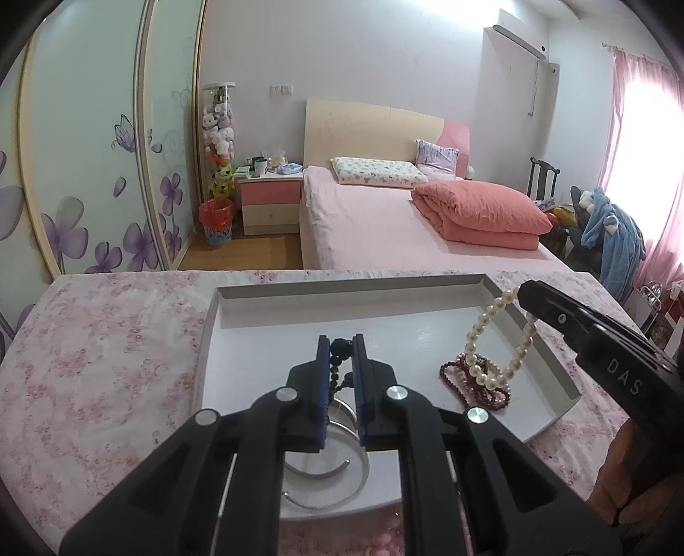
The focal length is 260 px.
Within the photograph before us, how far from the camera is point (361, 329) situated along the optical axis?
26.0cm

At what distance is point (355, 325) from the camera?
0.868 ft

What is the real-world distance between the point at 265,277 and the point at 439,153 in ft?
6.886

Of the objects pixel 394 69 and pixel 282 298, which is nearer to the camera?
pixel 282 298

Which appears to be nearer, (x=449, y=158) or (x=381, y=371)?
(x=381, y=371)

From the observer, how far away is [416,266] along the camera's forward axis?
95.6 centimetres

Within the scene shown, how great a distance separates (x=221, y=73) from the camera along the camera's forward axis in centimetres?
139.2

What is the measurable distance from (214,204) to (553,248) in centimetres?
296.4

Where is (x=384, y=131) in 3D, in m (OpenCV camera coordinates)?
(0.354, -1.190, 1.857)

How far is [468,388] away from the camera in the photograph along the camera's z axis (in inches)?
7.98

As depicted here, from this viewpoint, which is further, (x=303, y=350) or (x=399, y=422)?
(x=303, y=350)

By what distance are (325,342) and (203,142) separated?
2.051 metres

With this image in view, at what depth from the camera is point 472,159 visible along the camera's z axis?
84.47 inches

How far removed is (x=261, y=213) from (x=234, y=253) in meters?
0.357

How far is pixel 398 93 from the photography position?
172.5 cm

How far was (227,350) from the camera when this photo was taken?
21.9cm

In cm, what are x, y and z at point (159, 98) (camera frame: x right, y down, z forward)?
(-103.7, -102.9, 95.3)

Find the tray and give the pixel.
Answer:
(564, 400)
